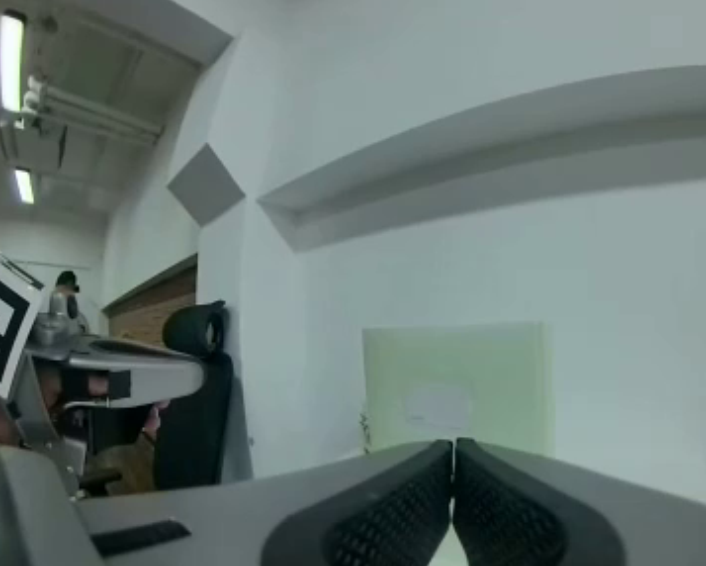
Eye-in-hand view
Q1. Can you tell how far the point at <242, 153> is from the camera?
A1. 96.9 cm.

Q2. Along the viewing direction, how far away is the point at <610, 125>?
A2. 43.4 cm.

Q3. Depth estimate for the point at <610, 210>, please.
A3. 43.2 cm.

Q4. Which one's further back, the point at <347, 232> or the point at <703, 228>?
A4. The point at <347, 232>.

Q5. Give the depth of the point at <420, 163> relative to the camera.
A5. 73.5 cm.

Q6. Estimate depth: the point at <242, 163>.
A6. 96.8 cm.

